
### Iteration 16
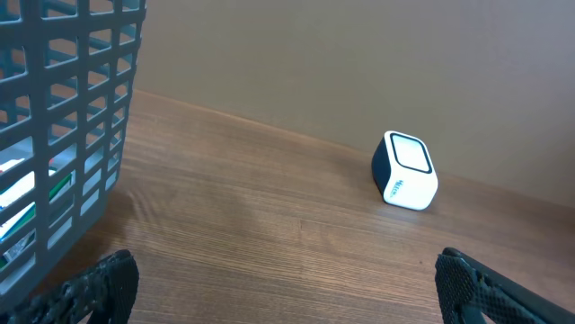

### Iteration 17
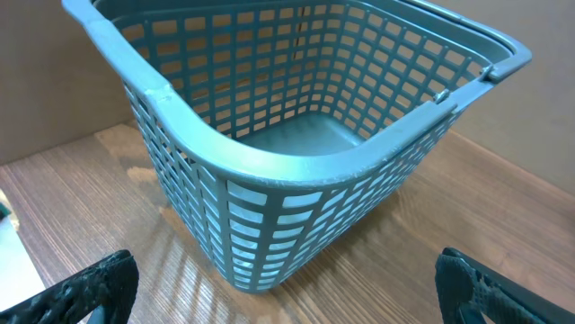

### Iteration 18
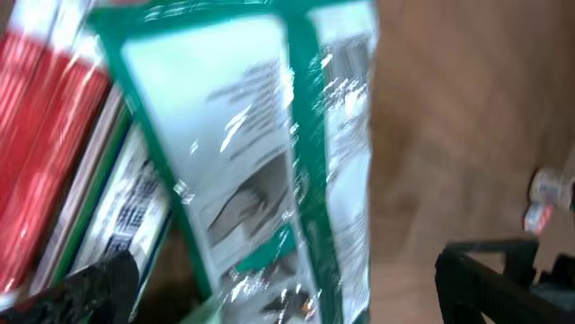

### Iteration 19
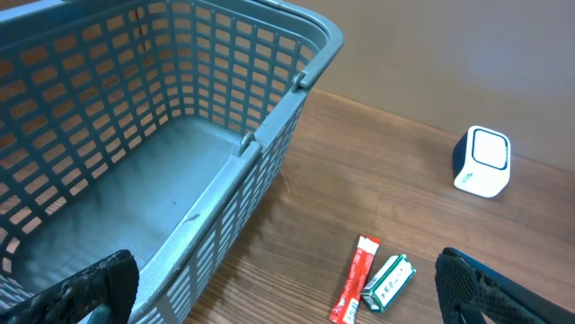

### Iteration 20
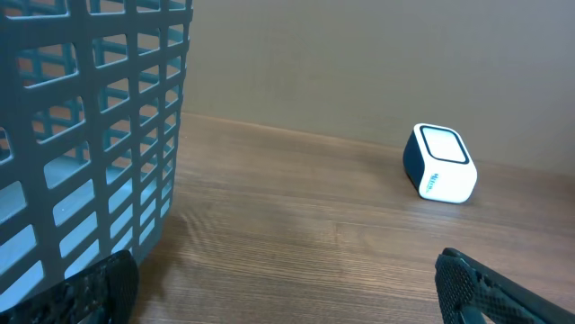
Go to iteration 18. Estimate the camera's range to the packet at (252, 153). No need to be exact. 5 inches
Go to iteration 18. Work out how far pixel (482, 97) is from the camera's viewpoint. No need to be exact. 13 inches
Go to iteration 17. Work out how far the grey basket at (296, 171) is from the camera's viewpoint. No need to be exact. 5 inches
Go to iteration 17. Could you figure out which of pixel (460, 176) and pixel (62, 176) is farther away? pixel (460, 176)
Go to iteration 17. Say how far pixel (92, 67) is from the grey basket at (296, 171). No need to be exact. 19 inches
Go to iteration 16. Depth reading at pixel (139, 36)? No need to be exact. 9 inches
